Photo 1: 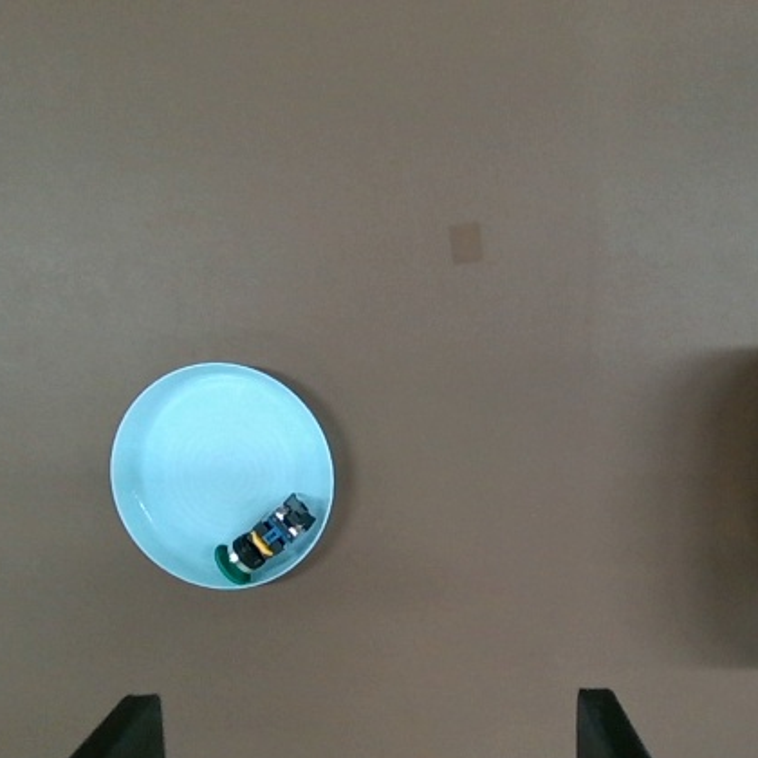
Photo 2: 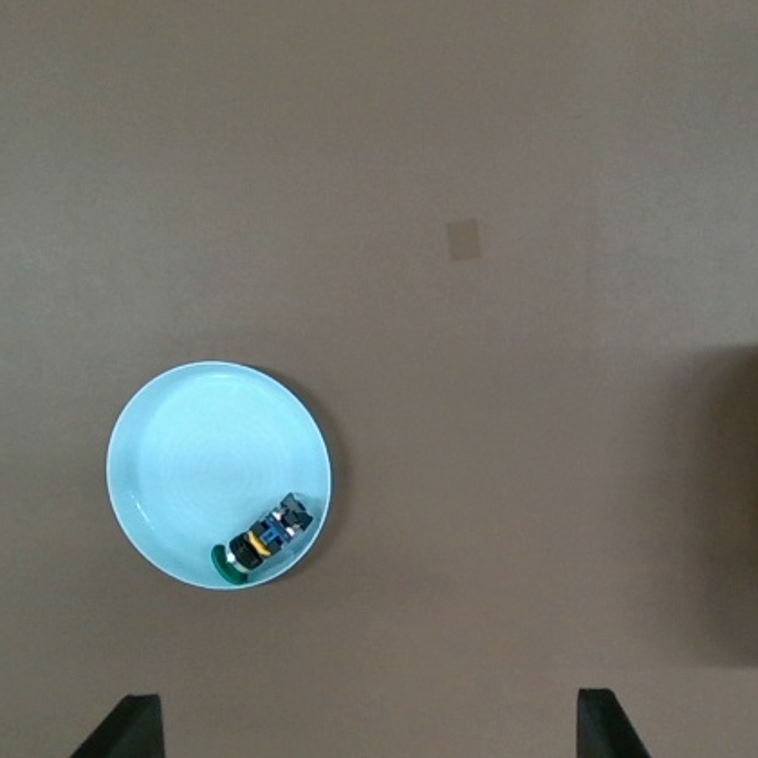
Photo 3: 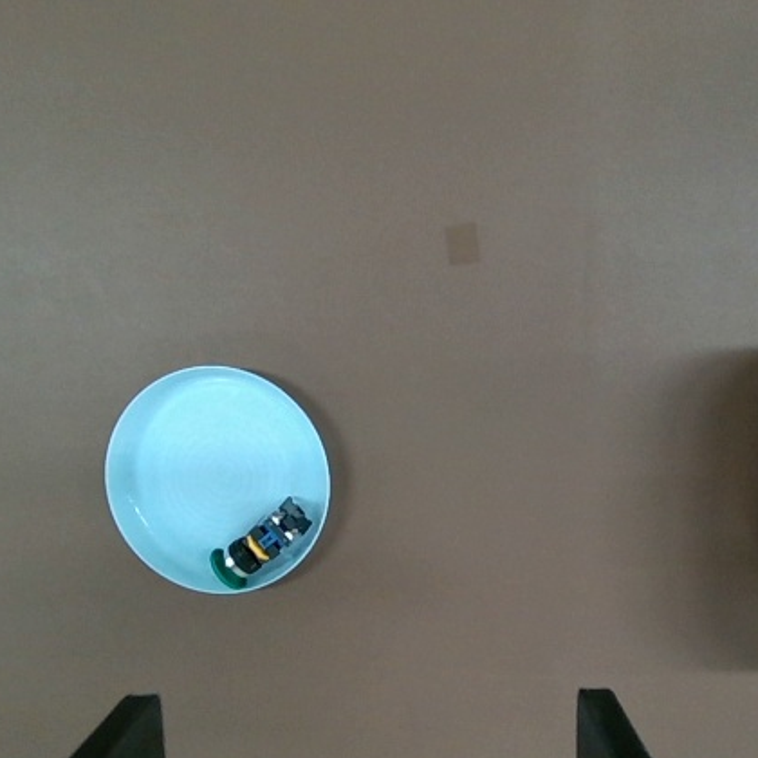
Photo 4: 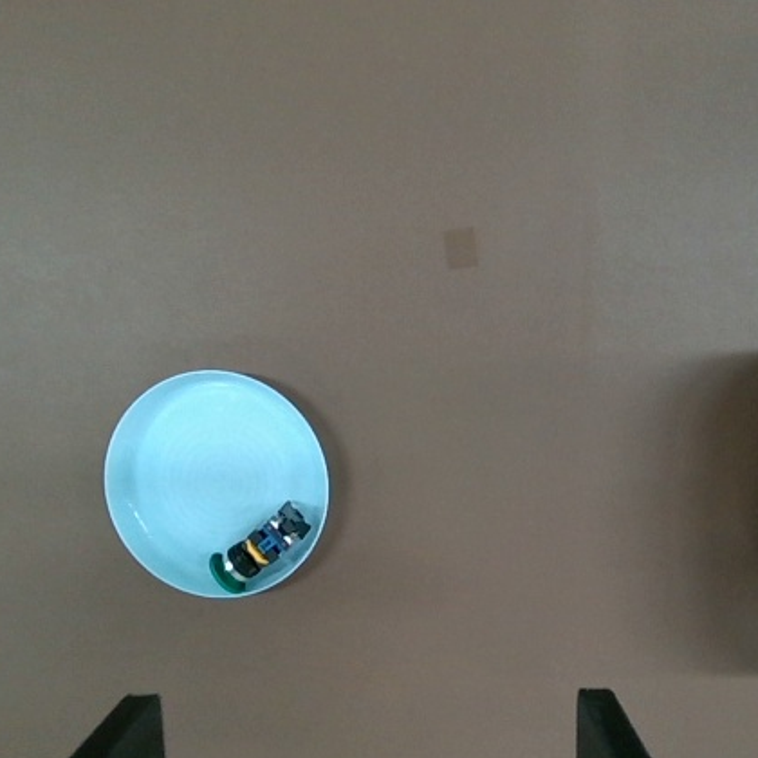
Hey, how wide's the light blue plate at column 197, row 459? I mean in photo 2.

18.5cm

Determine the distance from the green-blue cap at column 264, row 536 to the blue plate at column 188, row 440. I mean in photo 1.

11.0cm

